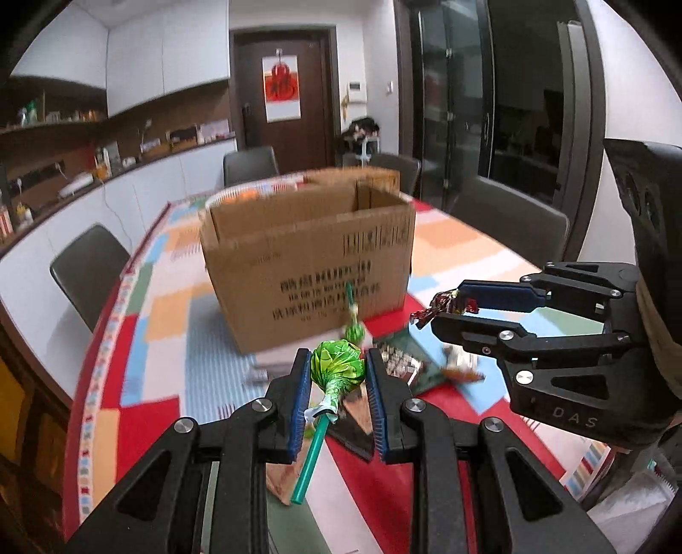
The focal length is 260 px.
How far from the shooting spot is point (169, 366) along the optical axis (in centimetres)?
28.6

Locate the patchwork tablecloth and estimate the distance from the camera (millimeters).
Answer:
[171, 307], 386 millimeters

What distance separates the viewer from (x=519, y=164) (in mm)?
2356

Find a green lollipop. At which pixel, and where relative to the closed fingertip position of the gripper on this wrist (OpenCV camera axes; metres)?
(339, 362), offset (0.001, -0.005, -0.024)

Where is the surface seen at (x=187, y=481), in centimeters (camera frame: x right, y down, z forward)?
(-3.9, 5.0, 4.6)

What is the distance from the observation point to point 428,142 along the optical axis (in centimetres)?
169.6

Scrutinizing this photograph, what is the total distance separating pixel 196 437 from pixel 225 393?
227mm

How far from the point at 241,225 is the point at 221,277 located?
143mm

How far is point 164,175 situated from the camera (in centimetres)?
152.2

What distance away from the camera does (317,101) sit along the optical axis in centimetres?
205.6

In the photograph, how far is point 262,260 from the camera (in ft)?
0.792

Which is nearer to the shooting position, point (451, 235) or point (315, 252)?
point (315, 252)

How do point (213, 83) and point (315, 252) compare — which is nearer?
point (315, 252)

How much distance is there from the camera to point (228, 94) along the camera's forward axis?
1.581 metres

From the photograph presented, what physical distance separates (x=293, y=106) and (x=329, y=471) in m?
2.659

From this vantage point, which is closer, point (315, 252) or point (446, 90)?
point (315, 252)

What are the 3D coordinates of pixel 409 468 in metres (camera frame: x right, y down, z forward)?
(0.064, 0.159, 0.189)

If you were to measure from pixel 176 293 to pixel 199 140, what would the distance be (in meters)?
1.929

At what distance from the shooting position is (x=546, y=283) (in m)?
0.125
